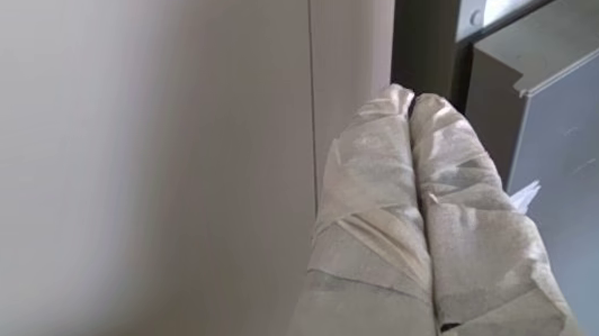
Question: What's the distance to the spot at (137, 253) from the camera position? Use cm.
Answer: 43.3 cm

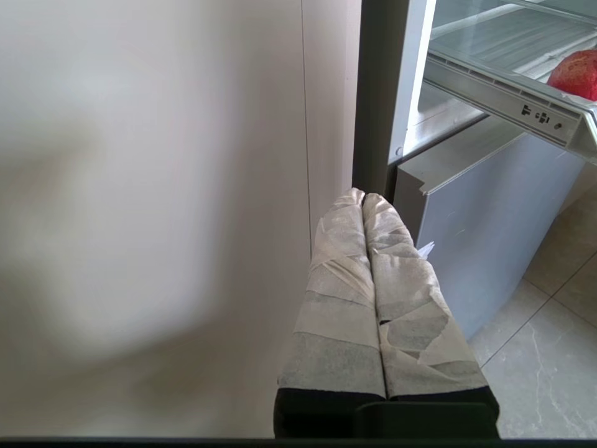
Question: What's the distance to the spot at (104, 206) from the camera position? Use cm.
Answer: 30.9 cm

